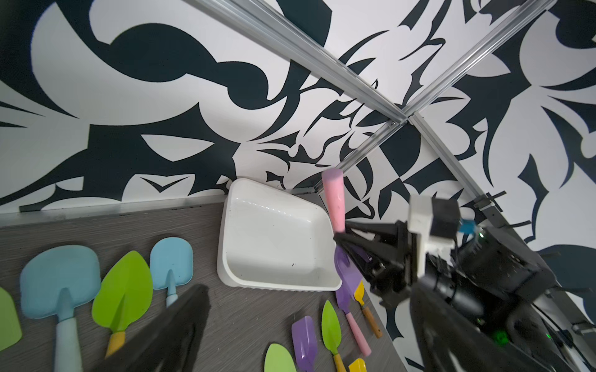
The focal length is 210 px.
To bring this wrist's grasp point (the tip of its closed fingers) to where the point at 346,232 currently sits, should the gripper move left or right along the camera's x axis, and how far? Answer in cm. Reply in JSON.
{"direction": "right", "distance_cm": 5.8}

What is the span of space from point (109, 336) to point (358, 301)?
619 millimetres

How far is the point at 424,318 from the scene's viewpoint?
0.08 metres

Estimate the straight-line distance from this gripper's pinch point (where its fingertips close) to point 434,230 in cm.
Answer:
17.1

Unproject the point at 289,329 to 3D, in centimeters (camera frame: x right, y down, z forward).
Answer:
(-3.4, 32.9, 48.6)

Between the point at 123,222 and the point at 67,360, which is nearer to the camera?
the point at 67,360

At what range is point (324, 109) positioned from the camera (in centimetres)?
51.2

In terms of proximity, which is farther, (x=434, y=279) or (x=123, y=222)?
(x=123, y=222)

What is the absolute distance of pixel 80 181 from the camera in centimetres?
33.9

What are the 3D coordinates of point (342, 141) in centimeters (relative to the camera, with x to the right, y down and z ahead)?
(12.8, -11.8, 70.2)

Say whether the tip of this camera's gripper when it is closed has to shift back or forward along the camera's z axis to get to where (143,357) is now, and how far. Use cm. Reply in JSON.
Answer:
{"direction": "back", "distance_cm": 3.4}

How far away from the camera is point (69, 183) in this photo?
0.33m

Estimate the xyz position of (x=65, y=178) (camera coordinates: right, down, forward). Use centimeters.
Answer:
(-37.0, -0.1, 32.2)

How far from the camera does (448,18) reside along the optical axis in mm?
429

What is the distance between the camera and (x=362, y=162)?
0.81m

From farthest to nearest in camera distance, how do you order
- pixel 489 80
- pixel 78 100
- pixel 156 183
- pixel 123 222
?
pixel 489 80
pixel 156 183
pixel 123 222
pixel 78 100

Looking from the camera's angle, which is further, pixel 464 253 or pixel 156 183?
pixel 156 183

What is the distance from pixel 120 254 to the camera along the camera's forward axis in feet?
1.18

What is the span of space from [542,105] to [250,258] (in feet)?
2.59

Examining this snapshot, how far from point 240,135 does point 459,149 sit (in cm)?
61.6

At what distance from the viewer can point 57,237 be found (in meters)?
0.32

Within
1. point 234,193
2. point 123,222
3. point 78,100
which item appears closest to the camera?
point 78,100

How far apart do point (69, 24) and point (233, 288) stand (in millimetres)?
449

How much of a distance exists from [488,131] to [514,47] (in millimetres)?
200

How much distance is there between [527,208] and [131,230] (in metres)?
0.90

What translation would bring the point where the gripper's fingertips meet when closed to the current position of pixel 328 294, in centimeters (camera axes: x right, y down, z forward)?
(7.3, 27.0, 52.1)

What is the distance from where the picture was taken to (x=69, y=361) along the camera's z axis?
260 mm
